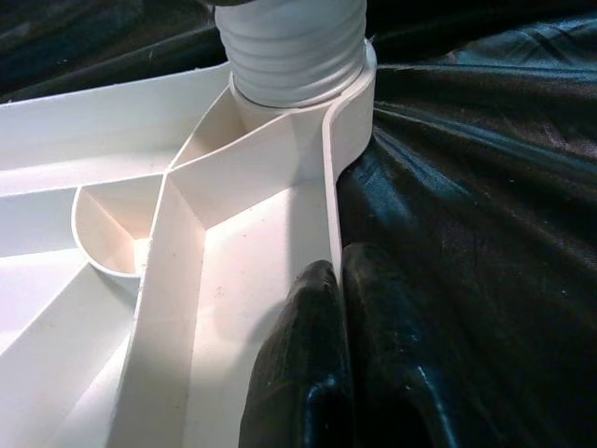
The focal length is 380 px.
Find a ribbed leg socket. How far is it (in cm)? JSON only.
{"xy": [294, 50], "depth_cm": 11.2}
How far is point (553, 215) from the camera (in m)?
0.125
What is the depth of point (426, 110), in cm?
17.4
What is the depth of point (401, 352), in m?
0.057
